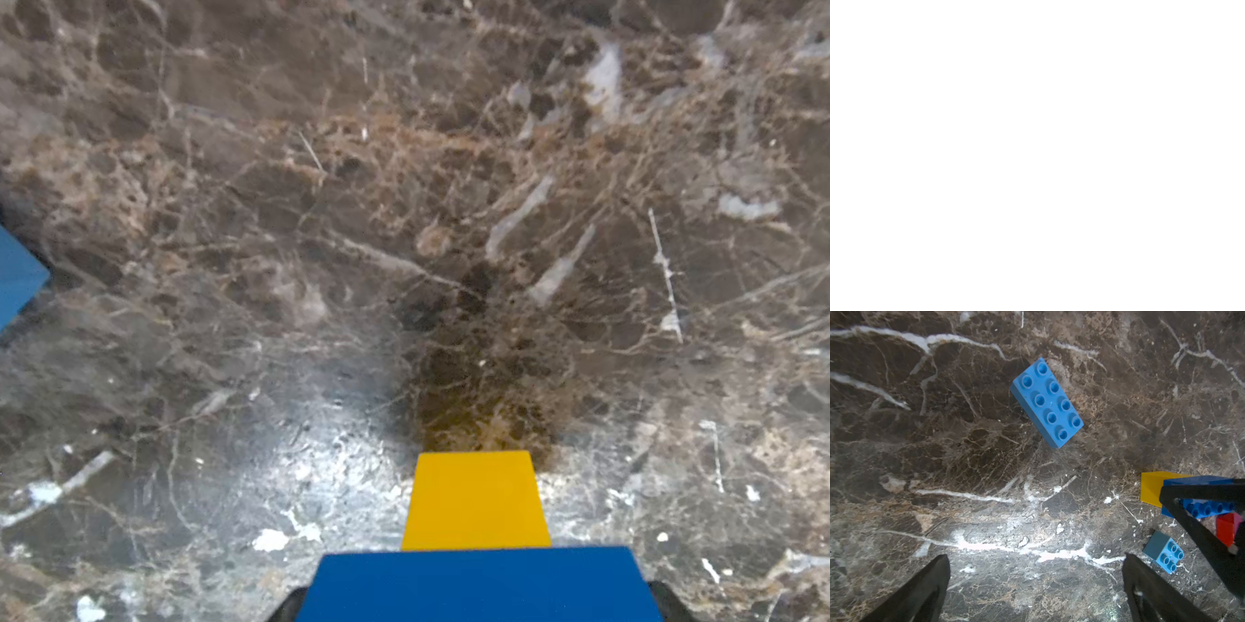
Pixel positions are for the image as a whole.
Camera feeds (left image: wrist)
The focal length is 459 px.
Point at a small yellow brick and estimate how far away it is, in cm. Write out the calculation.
Pixel: (474, 503)
Endpoints: (410, 501), (540, 499)
Size in the image = sqrt((540 - 410)^2 + (501 - 499)^2) = 130 px
Actual size ≈ 3.2 cm
Depth = focal length * actual size / size in the image = 459 * 3.2 / 130 = 11.3 cm
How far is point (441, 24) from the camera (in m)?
0.104
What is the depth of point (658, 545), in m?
0.143
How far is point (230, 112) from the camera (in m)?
0.107
